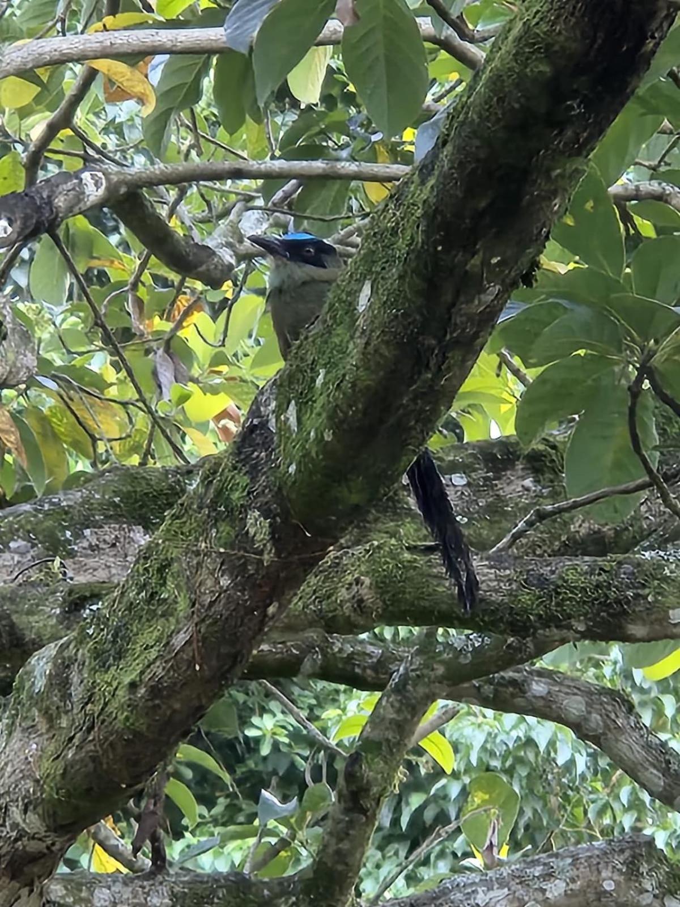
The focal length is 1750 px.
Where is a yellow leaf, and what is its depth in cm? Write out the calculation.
Position in the image: (128, 81)
Endpoints: (90, 60), (155, 104)
Span in pixels = √((155 − 90)² + (104 − 60)²) = 78 px
Physical span ≈ 6.8 cm
Depth = focal length × physical span / span in pixels = 1750 × 6.8 / 78 = 152.6 cm
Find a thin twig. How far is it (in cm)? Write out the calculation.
Position in the image: (116, 344)
Endpoints: (51, 231), (185, 462)
Span in pixels = √((185 − 51)² + (462 − 231)²) = 267 px
Physical span ≈ 26.2 cm
Depth = focal length × physical span / span in pixels = 1750 × 26.2 / 267 = 171.7 cm
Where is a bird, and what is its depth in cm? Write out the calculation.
Position in the image: (292, 317)
Endpoints: (273, 236), (477, 601)
Span in pixels = √((477 − 273)² + (601 − 236)²) = 418 px
Physical span ≈ 43.0 cm
Depth = focal length × physical span / span in pixels = 1750 × 43.0 / 418 = 180.0 cm
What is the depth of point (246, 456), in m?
1.108
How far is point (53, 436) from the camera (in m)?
1.663
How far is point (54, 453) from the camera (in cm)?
166.5
